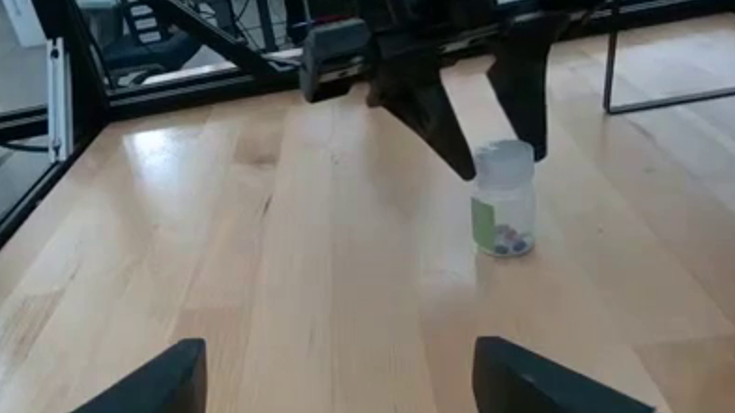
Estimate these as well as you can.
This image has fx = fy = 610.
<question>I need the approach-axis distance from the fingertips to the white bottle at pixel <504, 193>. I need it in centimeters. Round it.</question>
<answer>Approximately 24 cm.</answer>
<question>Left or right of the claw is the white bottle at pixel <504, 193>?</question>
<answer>Right!</answer>
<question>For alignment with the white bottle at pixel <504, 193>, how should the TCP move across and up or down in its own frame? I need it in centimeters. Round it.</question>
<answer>11 cm to the right / 3 cm down.</answer>
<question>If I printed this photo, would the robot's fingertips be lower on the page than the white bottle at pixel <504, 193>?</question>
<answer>Yes.</answer>
